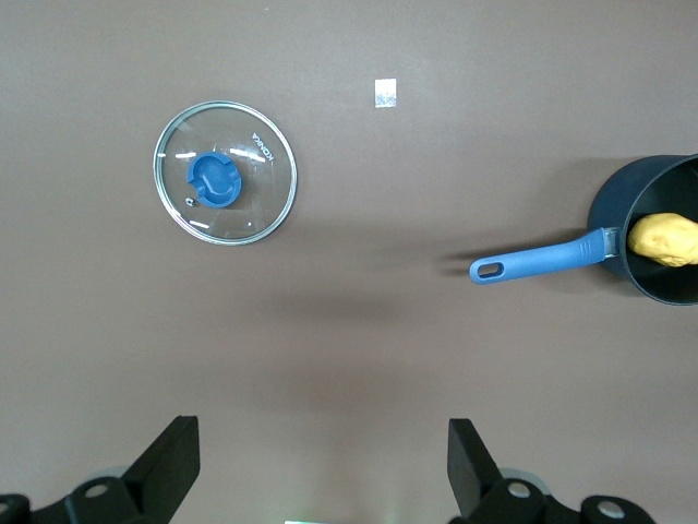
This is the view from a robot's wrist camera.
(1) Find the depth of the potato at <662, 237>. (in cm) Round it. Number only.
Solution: 47
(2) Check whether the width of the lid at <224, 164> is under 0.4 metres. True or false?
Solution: True
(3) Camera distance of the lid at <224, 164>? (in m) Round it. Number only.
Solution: 0.46
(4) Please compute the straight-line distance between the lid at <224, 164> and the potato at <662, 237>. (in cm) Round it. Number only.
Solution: 49
